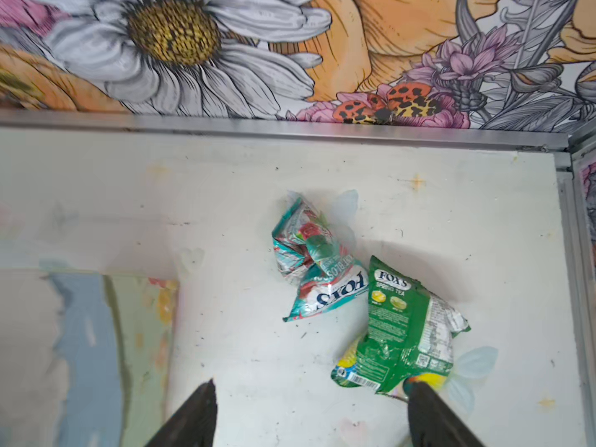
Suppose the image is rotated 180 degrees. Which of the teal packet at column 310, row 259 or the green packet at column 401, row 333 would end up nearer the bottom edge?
the teal packet
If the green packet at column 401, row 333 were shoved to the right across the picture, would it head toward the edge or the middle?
the edge
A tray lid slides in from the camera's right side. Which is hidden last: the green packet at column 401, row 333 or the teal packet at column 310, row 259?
the teal packet
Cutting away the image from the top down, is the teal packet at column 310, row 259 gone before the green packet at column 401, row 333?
yes
